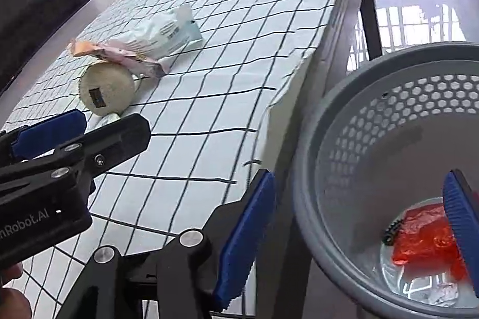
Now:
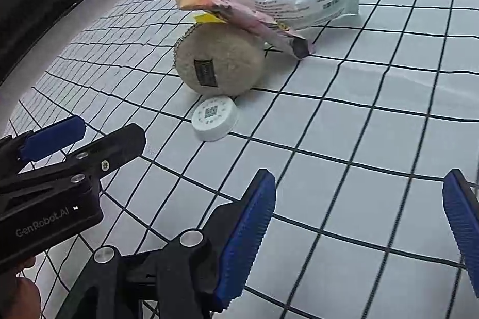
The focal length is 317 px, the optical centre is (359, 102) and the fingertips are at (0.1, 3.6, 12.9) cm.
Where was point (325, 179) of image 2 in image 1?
[162, 147]
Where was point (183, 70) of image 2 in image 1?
[84, 99]
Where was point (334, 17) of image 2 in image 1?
[182, 44]
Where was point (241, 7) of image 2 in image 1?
[111, 48]
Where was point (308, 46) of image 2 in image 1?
[163, 69]
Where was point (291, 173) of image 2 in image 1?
[145, 149]
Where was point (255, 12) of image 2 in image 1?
[121, 51]
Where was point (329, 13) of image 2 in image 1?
[175, 42]
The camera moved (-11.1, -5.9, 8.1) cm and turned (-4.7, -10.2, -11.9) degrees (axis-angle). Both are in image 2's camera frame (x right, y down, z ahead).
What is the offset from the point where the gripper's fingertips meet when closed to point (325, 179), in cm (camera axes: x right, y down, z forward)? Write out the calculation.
Match in image 1: (162, 147)
Lens distortion: too large to triangulate
Estimated depth ≈ 18.4 cm
Right of the camera ≈ -2.1 cm
Down from the camera ≈ 4.6 cm
Offset = (right, down, depth) - fingertips = (-2.1, 4.6, 18.4) - (0.1, 3.6, 12.9) = (-2.2, 1.0, 5.5) cm
Would closing now pinch that exact spot? no
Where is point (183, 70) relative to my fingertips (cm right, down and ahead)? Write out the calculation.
Match in image 1: (84, 99)
Lens distortion: too large to triangulate
Estimated depth ≈ 21.6 cm
Right of the camera ≈ -13.6 cm
Down from the camera ≈ -2.5 cm
Offset = (right, down, depth) - fingertips = (-13.6, -2.5, 21.6) - (0.1, 3.6, 12.9) = (-13.7, -6.1, 8.7) cm
Would closing now pinch that exact spot? no
